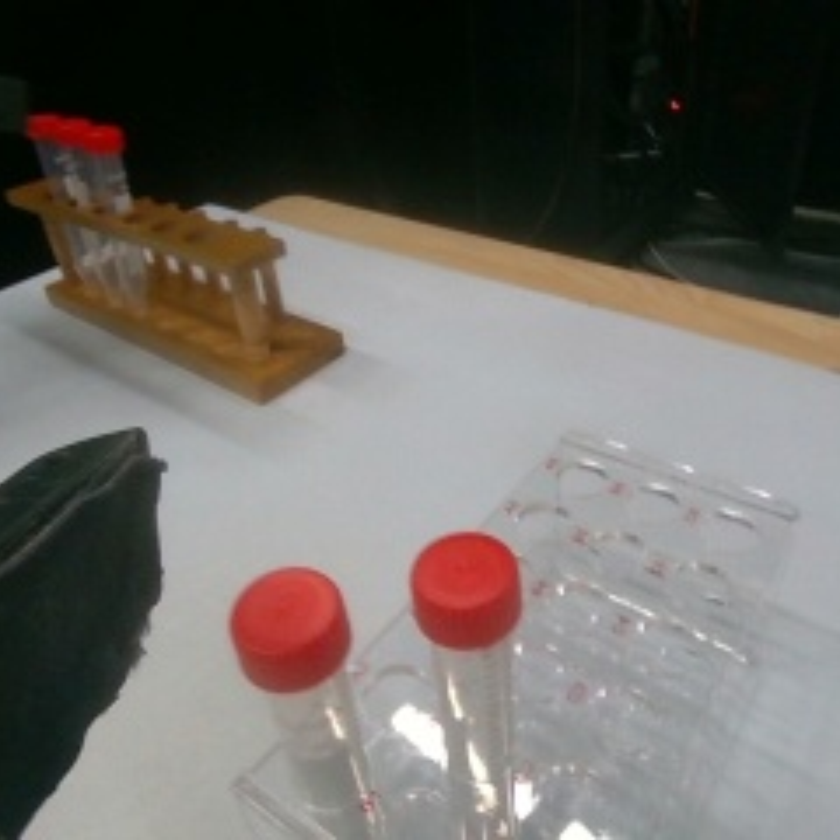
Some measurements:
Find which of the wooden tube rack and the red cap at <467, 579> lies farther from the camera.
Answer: Checking the wooden tube rack against the red cap at <467, 579>, the farther from the camera turns out to be the wooden tube rack.
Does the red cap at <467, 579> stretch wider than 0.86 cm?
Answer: Yes
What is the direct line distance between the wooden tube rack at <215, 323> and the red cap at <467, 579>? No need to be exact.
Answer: Between the wooden tube rack at <215, 323> and the red cap at <467, 579>, the distance is 38 cm.
